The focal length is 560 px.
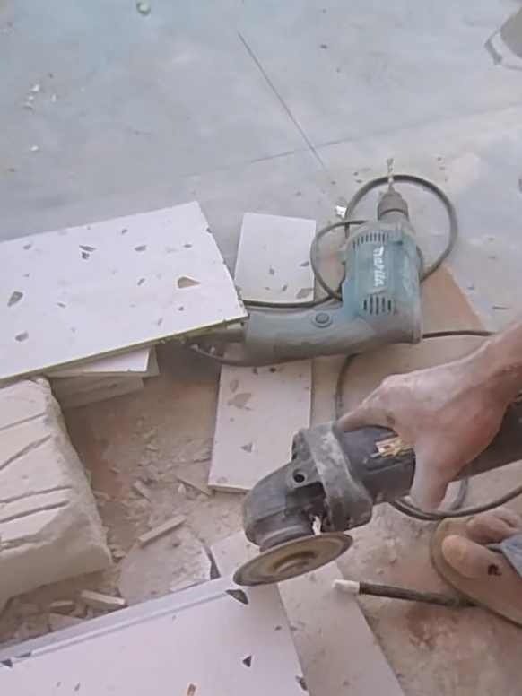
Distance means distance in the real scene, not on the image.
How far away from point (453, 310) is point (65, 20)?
876mm

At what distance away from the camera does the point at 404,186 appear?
2.697 feet

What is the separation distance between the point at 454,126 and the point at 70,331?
28.82 inches

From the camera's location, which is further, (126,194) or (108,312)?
(126,194)

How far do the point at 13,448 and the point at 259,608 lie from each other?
0.25 meters

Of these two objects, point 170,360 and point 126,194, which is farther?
point 126,194

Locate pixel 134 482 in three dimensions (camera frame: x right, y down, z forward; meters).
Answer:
(-0.127, 0.136, 0.563)

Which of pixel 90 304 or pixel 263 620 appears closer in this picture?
pixel 263 620

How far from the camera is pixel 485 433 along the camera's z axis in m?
0.39

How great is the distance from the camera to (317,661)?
469 mm

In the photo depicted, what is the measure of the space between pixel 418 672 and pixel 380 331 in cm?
31.7

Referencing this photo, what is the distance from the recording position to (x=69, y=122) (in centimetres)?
88.3

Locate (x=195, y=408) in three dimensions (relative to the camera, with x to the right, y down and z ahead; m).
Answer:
(-0.071, 0.066, 0.611)

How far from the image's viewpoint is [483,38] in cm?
109.8

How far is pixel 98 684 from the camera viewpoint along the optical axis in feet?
1.24

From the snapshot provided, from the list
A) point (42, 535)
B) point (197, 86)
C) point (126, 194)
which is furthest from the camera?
point (197, 86)

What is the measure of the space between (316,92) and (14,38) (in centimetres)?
53.9

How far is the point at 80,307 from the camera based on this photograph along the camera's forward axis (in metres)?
0.57

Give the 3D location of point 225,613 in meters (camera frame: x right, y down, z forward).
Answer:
(-0.025, 0.190, 0.400)

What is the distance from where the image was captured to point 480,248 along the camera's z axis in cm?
76.8

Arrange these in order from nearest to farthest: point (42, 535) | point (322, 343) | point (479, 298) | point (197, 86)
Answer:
1. point (42, 535)
2. point (322, 343)
3. point (479, 298)
4. point (197, 86)

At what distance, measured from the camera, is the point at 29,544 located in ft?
1.44

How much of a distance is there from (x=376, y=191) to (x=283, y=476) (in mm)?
541
